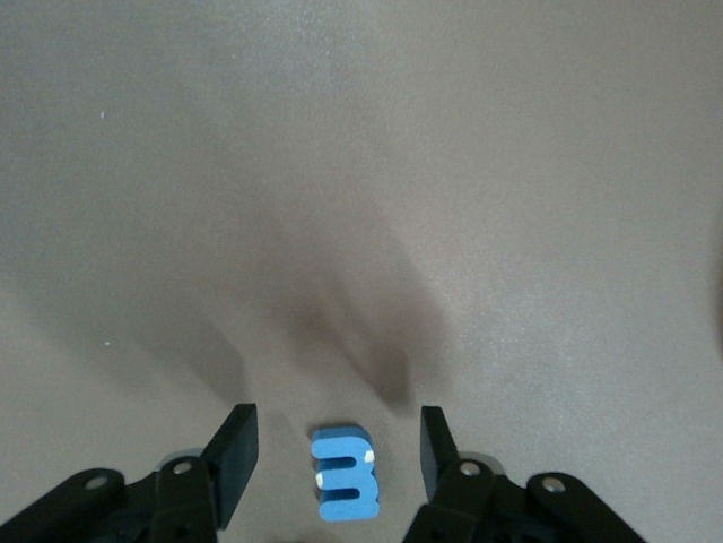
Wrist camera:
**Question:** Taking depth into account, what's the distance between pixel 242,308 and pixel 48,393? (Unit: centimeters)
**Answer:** About 8.5 centimeters.

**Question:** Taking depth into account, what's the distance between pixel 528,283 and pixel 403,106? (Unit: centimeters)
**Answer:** About 7.7 centimeters.

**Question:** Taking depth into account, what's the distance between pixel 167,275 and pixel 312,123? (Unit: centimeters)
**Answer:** About 7.6 centimeters.

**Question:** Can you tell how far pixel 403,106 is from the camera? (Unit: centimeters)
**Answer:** About 14.9 centimeters.

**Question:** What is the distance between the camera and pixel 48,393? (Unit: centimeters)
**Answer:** About 16.9 centimeters.

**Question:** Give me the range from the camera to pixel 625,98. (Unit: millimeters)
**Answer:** About 148 millimeters.

